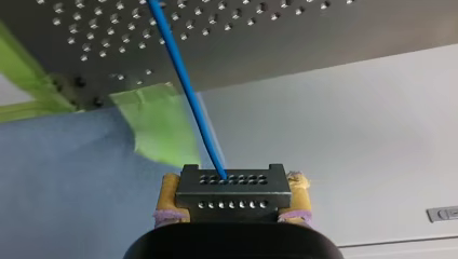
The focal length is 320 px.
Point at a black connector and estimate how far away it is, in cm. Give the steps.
Position in the image: (232, 187)
Endpoints: (175, 193), (291, 193)
Size in pixels = 291 - 175 = 116 px
True size ≈ 4.1 cm
Distance from the camera = focal length · true size / size in pixels = 320 · 4.1 / 116 = 11.3 cm
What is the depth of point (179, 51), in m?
0.301
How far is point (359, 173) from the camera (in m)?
0.497
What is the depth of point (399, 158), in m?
0.466
